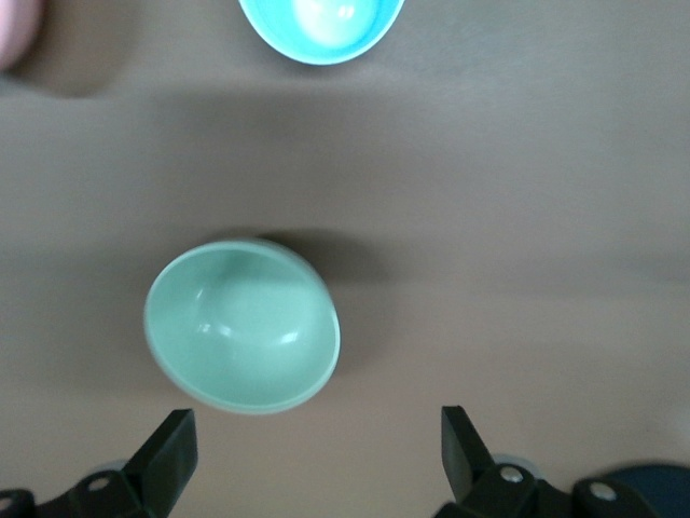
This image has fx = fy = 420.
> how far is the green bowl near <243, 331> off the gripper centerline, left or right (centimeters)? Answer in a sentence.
The left/right displacement of the green bowl near <243, 331> relative to the tool tip is 7.2 centimeters left.
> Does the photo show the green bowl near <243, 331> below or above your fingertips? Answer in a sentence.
In the photo, the green bowl near <243, 331> is above the fingertips.
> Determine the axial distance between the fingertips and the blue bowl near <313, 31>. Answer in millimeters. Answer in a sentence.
Moving straight along its axis, the tool tip reaches the level of the blue bowl near <313, 31> after 111 millimeters.
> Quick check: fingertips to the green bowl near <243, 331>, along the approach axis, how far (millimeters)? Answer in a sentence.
Depth-wise, along the approach, the green bowl near <243, 331> lies in front of the fingers by 173 millimeters.
